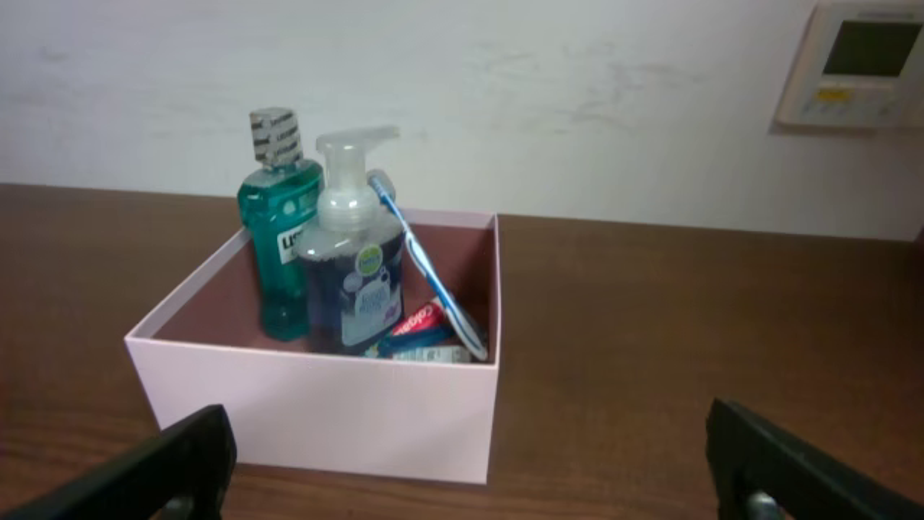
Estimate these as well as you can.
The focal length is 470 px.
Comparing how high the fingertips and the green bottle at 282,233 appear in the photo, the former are lower.
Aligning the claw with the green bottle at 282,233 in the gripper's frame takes 12.7 centimeters to the left and 5.0 centimeters down.
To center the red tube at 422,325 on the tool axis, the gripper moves 3.0 centimeters to the left and 12.9 centimeters down.
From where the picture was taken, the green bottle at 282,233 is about 33.3 centimeters away.
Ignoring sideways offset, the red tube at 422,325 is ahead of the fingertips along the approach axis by 24.2 centimeters.
